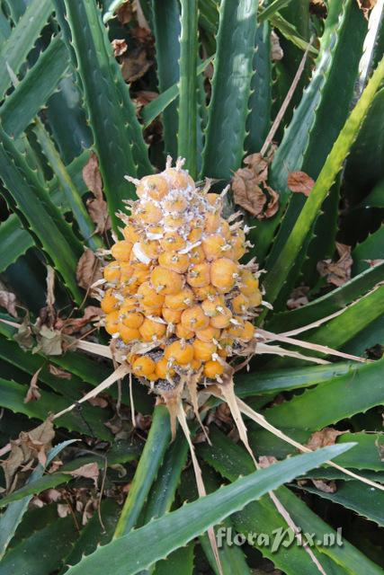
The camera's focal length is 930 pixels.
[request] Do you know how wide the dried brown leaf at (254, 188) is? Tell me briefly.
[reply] Somewhere near 3.2 cm.
